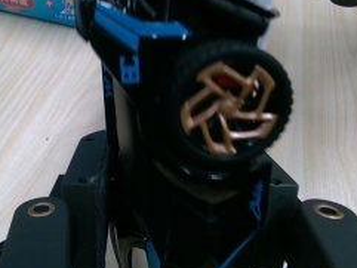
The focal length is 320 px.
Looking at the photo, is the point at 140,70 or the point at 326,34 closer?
the point at 140,70

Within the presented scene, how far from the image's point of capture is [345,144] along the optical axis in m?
0.218

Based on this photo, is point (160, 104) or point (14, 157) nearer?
point (160, 104)

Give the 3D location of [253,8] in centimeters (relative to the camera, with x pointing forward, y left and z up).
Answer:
(6.6, -1.5, 2.5)

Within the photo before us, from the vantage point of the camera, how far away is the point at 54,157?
0.193 metres

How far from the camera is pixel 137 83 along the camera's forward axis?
2.51 inches

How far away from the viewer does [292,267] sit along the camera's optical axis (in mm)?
75

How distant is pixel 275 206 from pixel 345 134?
171 mm

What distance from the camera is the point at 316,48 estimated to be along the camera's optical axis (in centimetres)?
27.4

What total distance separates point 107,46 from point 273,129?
0.123 feet

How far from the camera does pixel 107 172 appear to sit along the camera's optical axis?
83 millimetres

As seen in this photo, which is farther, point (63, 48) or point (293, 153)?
point (63, 48)

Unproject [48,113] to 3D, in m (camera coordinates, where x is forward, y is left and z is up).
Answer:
(0.213, 0.090, 0.014)

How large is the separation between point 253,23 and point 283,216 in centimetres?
4.4

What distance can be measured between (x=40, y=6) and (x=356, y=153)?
256 millimetres

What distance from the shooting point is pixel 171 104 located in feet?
0.202

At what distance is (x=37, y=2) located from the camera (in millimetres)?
251
